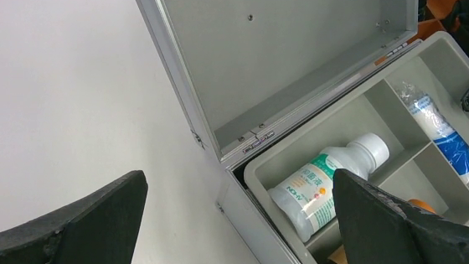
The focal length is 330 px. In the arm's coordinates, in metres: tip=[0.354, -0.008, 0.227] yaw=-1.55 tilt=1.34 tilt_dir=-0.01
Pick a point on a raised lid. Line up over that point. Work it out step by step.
Raised lid: at (280, 18)
Where the gripper would land: (218, 243)
Offset right in the picture ≈ 0.042 m
Offset up in the picture ≈ 0.162 m
Picture right, in the arm's axes = (cos(yaw), sin(yaw)) = (cos(-1.55), sin(-1.55)) = (0.021, -1.000)
Picture up, in the arm's axes = (-sin(yaw), cos(yaw)) = (1.000, 0.021)
Move = offset right * picture right + offset up * picture up = 0.042 * (0.021, -1.000) + 0.162 * (1.000, 0.021) = (0.163, -0.039) m
Target = tip + move = (0.354, -0.008) + (0.163, -0.039) = (0.517, -0.047) m
Distance to move = sqrt(0.163^2 + (-0.039)^2) = 0.168 m
Lined up to begin with (within 0.02 m)? 0.168 >= 0.02, so no
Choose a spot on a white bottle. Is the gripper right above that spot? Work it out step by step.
White bottle: at (322, 185)
Where the gripper would land: (218, 243)
Offset right in the picture ≈ 0.070 m
Offset up in the picture ≈ 0.024 m
Picture right, in the arm's axes = (cos(yaw), sin(yaw)) = (cos(-1.55), sin(-1.55)) = (0.021, -1.000)
Picture up, in the arm's axes = (-sin(yaw), cos(yaw)) = (1.000, 0.021)
Move = offset right * picture right + offset up * picture up = 0.070 * (0.021, -1.000) + 0.024 * (1.000, 0.021) = (0.025, -0.069) m
Target = tip + move = (0.354, -0.008) + (0.025, -0.069) = (0.379, -0.077) m
Distance to move = sqrt(0.025^2 + (-0.069)^2) = 0.073 m
Lined up (within 0.02 m)? 0.073 >= 0.02, so no
